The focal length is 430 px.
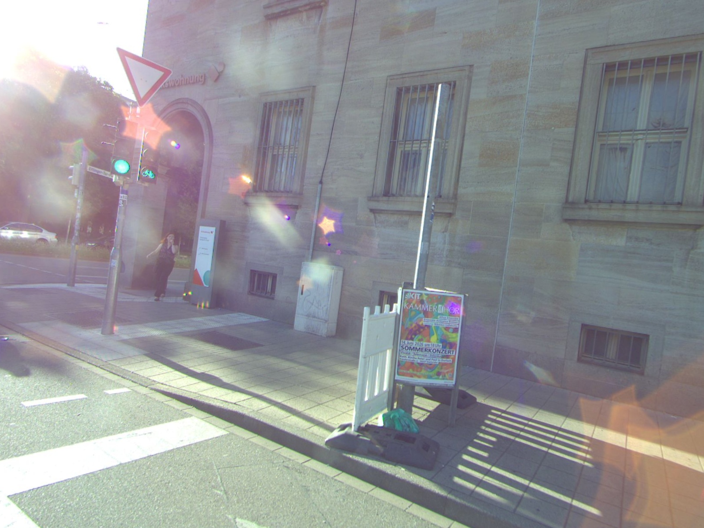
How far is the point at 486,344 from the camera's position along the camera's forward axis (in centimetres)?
673

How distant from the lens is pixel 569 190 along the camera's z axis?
20.5ft

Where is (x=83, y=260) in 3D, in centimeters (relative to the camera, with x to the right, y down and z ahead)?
(-1270, -15, 2118)

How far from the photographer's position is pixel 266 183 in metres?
10.1

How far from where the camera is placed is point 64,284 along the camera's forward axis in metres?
12.6

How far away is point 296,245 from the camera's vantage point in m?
9.05

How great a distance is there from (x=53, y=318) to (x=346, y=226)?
17.5ft

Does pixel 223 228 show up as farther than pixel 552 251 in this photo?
Yes

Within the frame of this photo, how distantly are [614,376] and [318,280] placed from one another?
5045mm

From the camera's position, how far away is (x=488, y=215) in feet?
22.6

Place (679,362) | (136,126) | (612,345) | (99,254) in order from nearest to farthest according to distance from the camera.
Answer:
(679,362) < (612,345) < (136,126) < (99,254)

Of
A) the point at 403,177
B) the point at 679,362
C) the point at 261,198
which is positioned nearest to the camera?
the point at 679,362

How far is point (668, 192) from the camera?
556 centimetres

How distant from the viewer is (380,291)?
7921 mm

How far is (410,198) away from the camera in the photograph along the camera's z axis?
7.55 meters

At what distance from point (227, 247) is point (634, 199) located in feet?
26.6

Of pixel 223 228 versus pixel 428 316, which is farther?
pixel 223 228

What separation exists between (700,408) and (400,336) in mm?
4164

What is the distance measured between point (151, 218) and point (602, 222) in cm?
1129

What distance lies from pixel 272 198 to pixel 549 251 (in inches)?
222

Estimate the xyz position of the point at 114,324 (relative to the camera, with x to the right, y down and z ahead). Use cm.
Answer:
(-379, 93, 709)

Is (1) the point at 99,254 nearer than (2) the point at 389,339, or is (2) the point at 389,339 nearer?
(2) the point at 389,339

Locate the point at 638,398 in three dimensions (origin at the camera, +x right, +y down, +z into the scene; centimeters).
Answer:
(380, 171, 555)
